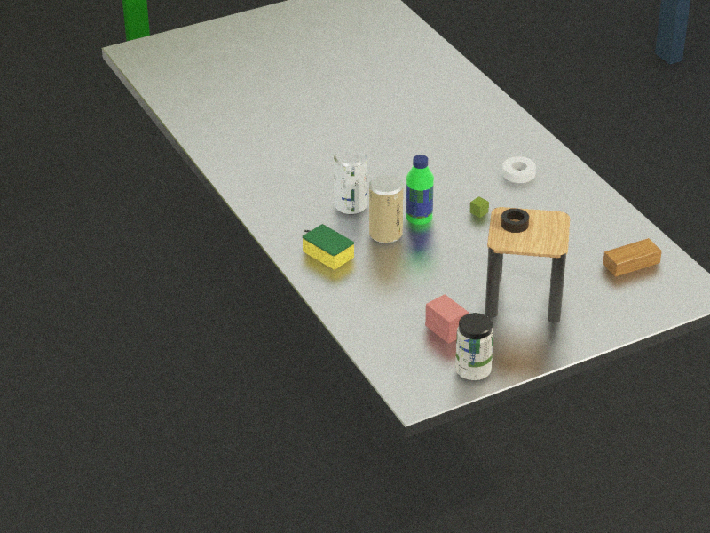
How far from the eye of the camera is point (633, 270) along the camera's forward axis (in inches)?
126.51

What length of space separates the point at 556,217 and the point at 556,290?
0.455ft

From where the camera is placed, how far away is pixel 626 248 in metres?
3.222

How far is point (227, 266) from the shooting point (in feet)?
14.968

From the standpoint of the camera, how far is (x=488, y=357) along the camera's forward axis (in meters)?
2.944

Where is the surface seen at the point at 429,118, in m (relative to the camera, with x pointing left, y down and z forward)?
(-0.162, -0.320, 3.645)

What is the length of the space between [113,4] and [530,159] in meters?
2.581

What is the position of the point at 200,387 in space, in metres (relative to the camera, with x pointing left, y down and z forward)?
(0.384, 0.300, 4.173)

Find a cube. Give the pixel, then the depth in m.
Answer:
(479,207), 3.340 m

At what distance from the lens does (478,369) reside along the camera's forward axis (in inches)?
116.04

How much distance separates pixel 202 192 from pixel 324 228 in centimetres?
162.4

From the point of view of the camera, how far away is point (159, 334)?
4.336m

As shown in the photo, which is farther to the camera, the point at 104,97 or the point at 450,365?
the point at 104,97

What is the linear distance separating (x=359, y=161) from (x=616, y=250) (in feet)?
1.730

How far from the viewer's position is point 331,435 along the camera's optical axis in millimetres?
4034

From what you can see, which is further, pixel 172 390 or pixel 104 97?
pixel 104 97

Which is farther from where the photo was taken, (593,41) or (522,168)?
(593,41)

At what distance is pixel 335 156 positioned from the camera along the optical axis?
331.5 centimetres
